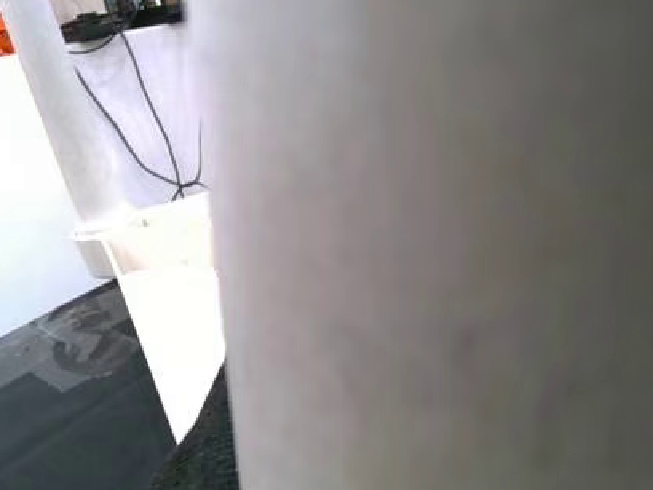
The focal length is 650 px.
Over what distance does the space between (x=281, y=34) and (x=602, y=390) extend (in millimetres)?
37

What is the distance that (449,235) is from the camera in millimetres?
47

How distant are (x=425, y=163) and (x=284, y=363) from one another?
0.073 feet

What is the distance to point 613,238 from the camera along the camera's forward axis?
4.5cm

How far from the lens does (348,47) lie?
47mm

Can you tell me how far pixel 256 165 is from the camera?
0.05m

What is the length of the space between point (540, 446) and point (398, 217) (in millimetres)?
22

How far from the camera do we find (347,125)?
0.159ft

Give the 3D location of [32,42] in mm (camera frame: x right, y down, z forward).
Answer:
(-185, -128, 427)

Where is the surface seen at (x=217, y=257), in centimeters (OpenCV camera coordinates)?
(-1.0, 0.1, 6.1)

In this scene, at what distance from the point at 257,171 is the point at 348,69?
0.038 ft

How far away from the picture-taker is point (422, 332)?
0.165 feet

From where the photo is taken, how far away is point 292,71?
49 millimetres

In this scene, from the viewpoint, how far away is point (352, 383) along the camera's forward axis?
5.4cm

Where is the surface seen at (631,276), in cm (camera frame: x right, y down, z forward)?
(2.2, 0.2, 4.6)

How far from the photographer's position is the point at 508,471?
2.07 inches

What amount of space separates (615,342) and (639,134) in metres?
0.01
